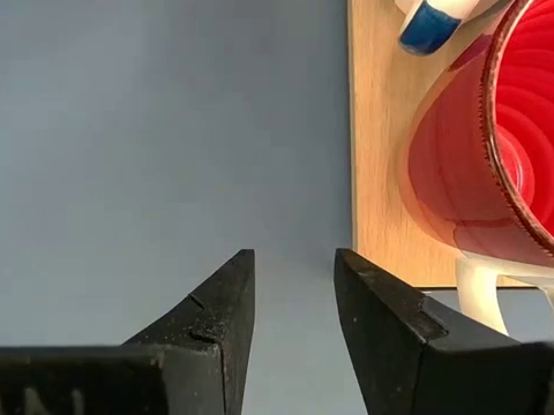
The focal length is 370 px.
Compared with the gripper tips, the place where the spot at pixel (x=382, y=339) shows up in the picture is lower.
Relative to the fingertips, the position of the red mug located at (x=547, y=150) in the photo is higher.
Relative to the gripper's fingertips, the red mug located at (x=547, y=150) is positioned 101 millimetres right, 26 millimetres up and 50 millimetres forward.
